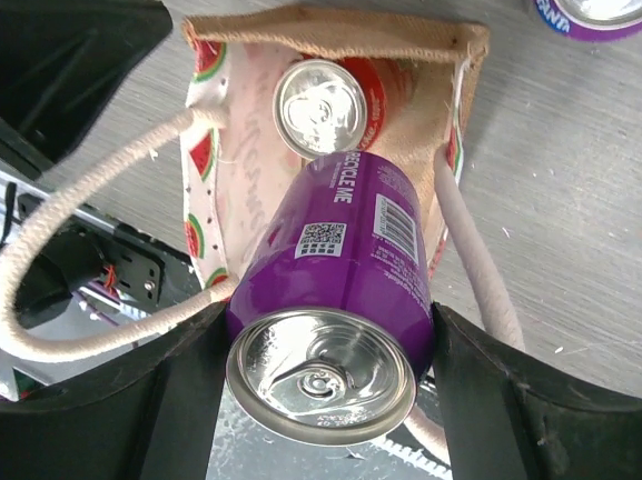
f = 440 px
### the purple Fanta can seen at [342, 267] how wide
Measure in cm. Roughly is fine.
6

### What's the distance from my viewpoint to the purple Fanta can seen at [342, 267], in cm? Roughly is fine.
12

